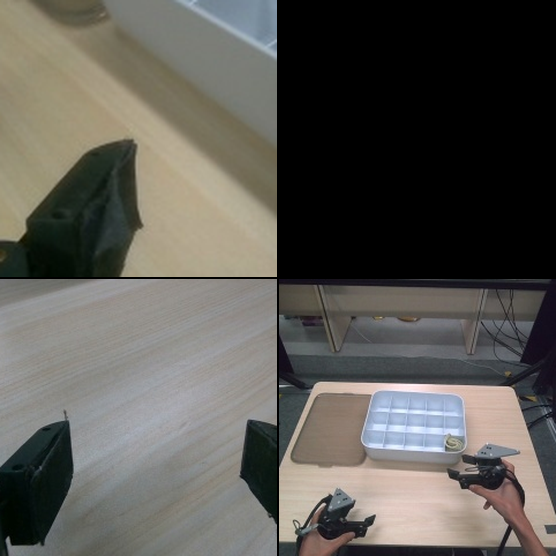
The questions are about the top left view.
i need the depth for the spot at pixel x=50, y=34
Answer in mm.
367 millimeters
Please report the distance between the lens and the spot at pixel x=188, y=267. Answer in mm.
207 millimeters
Tell me how far into the scene the tray near x=252, y=100 sits, measured from the camera. Answer in mm.
214 millimeters
Camera-to-spot at pixel x=261, y=40 range? Answer in mm.
290 millimeters
